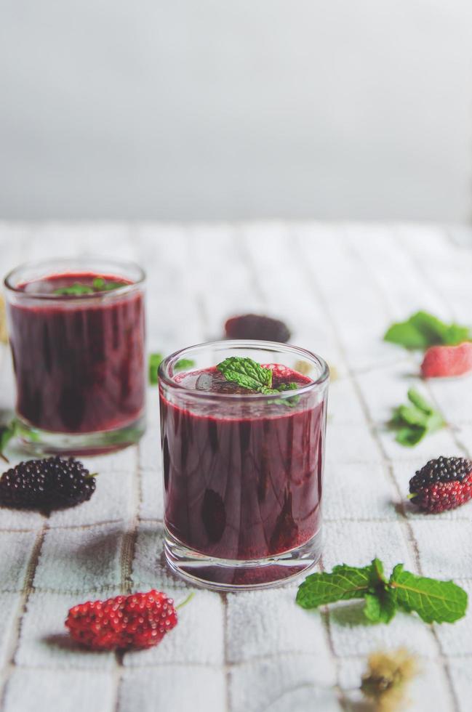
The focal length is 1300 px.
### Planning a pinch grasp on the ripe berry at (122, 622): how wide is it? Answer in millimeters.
18 millimeters.

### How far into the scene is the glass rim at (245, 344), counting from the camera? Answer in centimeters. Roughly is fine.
52 centimeters.

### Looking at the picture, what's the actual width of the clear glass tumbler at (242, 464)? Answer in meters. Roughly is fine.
0.06 meters.

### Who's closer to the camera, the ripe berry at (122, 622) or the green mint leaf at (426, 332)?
The ripe berry.

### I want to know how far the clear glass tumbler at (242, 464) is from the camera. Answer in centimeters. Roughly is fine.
47 centimeters.

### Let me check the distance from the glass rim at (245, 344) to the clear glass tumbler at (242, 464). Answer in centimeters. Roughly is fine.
7 centimeters.

